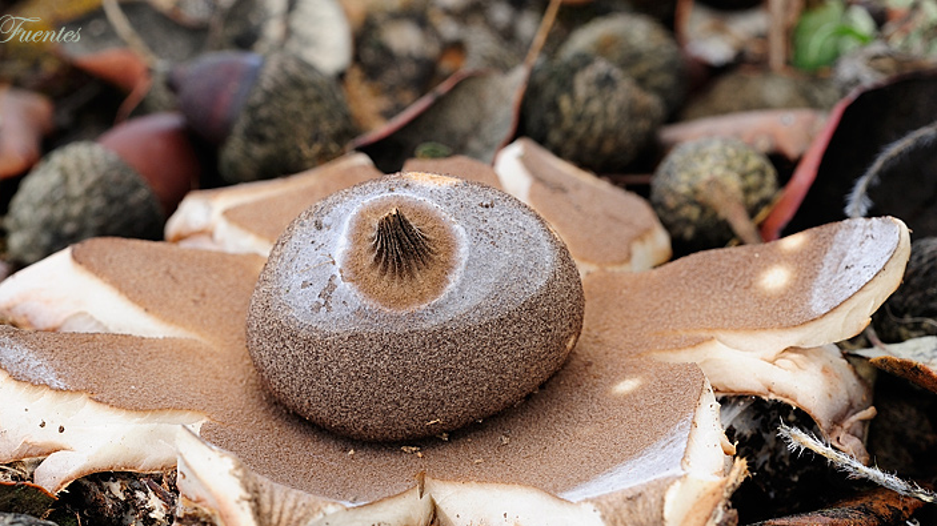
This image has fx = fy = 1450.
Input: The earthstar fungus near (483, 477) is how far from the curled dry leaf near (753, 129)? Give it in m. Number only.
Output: 0.082
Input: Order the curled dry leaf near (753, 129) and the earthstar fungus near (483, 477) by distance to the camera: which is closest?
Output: earthstar fungus
